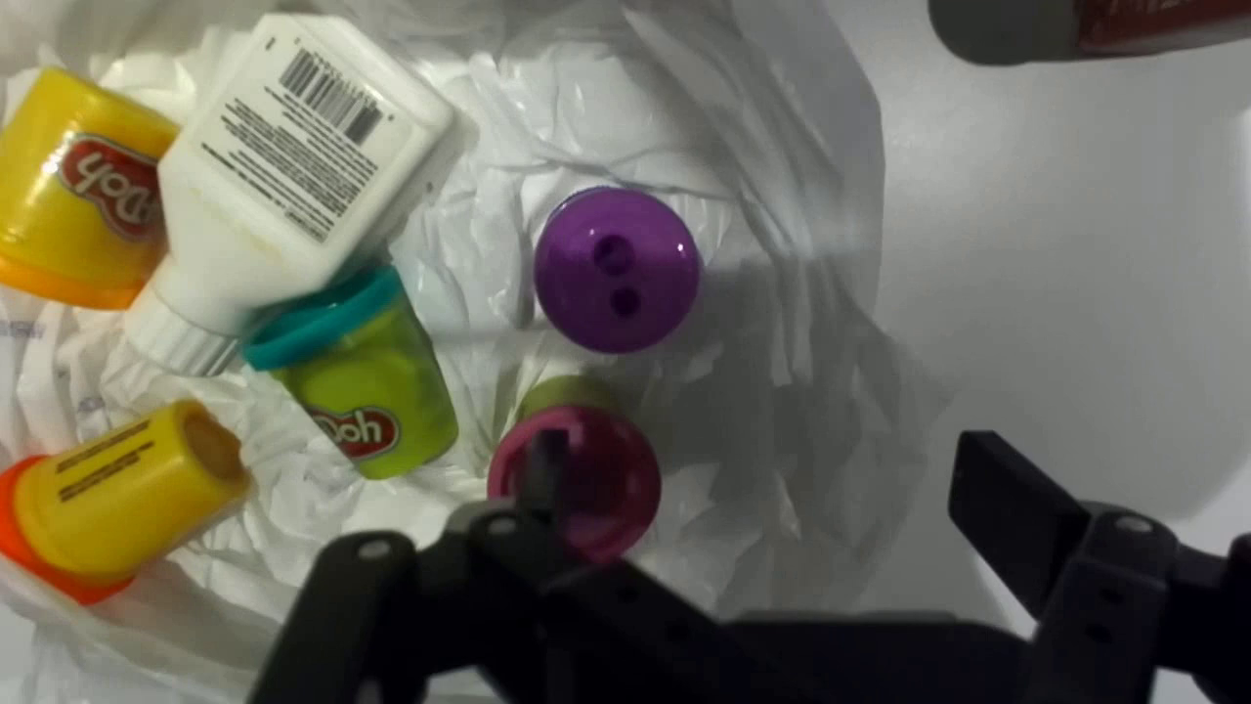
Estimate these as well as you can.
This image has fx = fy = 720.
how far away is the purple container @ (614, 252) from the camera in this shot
Roughly 7.6 inches.
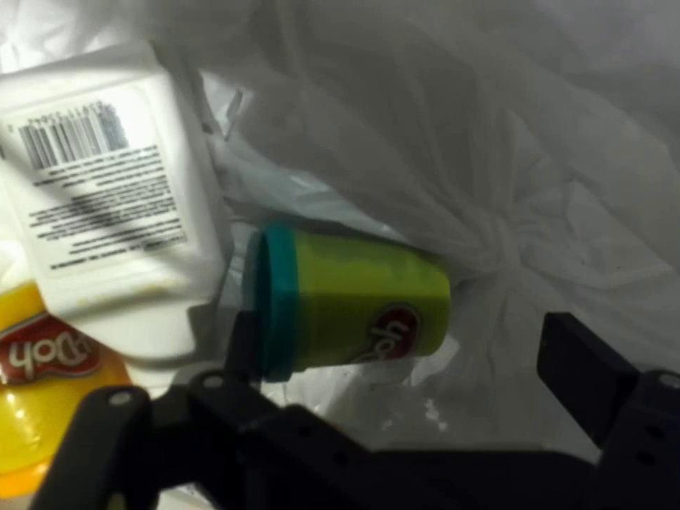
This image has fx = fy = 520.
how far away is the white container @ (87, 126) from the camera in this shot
Roughly 5.3 inches.
